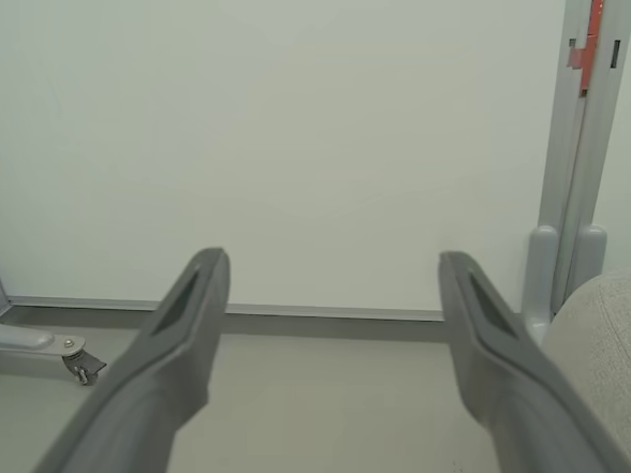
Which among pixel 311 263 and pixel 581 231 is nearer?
pixel 581 231

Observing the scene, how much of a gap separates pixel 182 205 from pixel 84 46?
27.4cm

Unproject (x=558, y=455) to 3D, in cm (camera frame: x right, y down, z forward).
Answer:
(3.1, 2.8, 6.8)

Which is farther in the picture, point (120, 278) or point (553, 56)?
point (120, 278)

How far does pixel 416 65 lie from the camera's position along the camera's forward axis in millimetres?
702

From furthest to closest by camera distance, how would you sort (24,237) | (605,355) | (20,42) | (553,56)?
(24,237) → (20,42) → (553,56) → (605,355)

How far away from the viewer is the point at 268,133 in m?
0.77

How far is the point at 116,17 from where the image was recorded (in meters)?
0.73

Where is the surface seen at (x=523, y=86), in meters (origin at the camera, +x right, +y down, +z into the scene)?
(0.275, -0.199, 0.693)

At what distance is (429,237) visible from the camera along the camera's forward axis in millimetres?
808

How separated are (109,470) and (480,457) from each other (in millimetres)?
721

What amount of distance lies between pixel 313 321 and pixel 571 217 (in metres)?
0.47

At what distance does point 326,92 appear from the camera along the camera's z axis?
2.410ft

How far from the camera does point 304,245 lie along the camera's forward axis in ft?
2.78

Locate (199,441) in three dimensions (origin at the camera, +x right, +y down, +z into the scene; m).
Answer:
(-0.165, 0.290, 0.749)

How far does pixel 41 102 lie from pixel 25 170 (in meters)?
0.13

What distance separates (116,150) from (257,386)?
0.43 m

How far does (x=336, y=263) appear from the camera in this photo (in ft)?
2.80

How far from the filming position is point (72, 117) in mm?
806

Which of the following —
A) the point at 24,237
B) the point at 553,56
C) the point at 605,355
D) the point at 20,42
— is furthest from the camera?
the point at 24,237

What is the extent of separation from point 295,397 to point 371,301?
19.5cm

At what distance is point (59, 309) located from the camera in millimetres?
1023
